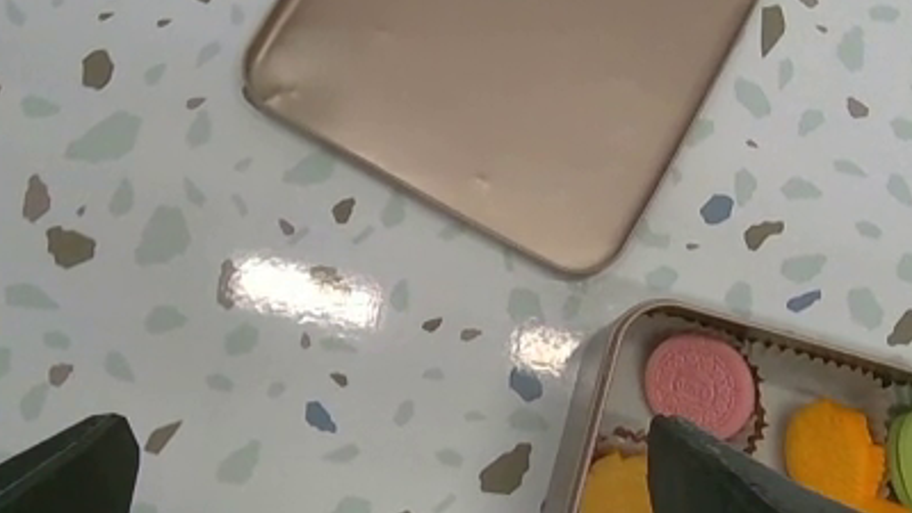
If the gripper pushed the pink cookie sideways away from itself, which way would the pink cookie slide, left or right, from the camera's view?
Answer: right
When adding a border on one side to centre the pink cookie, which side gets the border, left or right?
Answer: right
